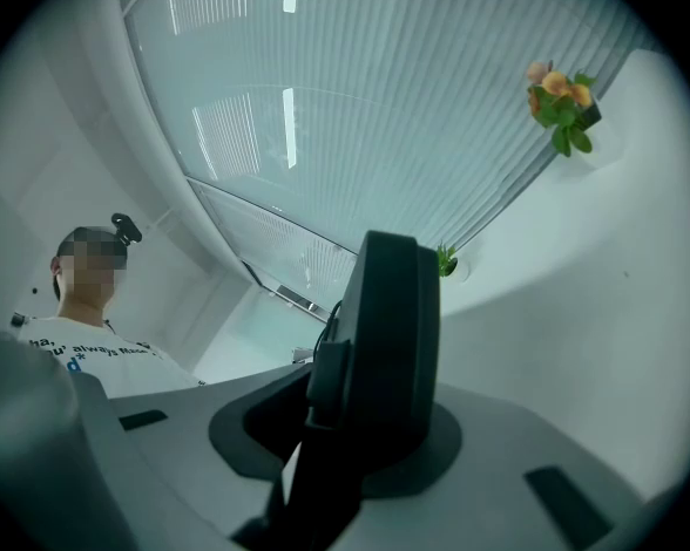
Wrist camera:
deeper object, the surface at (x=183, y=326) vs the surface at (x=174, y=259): the surface at (x=183, y=326)
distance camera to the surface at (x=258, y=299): 2.61 m
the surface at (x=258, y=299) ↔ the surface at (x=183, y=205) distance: 1.72 m
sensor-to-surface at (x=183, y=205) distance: 1.29 m
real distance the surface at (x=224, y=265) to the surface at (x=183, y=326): 1.27 m
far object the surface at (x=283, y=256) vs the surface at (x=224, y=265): the surface at (x=224, y=265)
